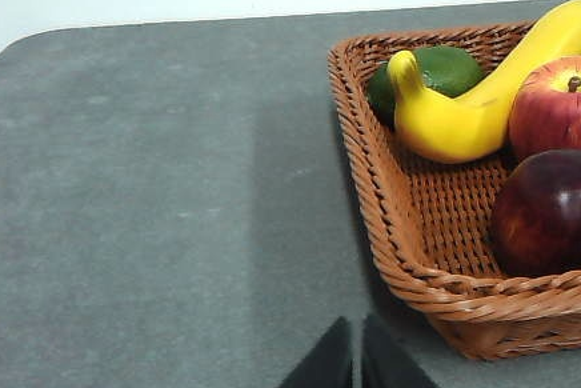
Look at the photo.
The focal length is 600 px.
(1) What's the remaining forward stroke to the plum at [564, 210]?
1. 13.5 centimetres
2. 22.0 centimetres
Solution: 1. 13.5 centimetres
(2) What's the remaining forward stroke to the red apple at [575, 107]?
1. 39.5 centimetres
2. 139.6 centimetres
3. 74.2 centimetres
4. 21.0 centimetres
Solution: 4. 21.0 centimetres
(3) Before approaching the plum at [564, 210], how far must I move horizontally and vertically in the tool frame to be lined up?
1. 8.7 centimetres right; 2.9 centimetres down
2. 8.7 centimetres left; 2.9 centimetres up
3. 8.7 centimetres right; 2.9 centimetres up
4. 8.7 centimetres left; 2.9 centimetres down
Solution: 1. 8.7 centimetres right; 2.9 centimetres down
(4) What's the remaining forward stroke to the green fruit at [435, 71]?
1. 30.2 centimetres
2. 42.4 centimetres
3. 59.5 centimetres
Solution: 1. 30.2 centimetres
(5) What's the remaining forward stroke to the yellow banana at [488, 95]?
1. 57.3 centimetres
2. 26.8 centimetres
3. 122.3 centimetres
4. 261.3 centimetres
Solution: 2. 26.8 centimetres
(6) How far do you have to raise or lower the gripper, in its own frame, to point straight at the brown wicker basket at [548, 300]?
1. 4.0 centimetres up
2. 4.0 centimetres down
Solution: 2. 4.0 centimetres down
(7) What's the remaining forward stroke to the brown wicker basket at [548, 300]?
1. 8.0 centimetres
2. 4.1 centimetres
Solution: 1. 8.0 centimetres
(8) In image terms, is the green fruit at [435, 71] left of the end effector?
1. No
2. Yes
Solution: 1. No
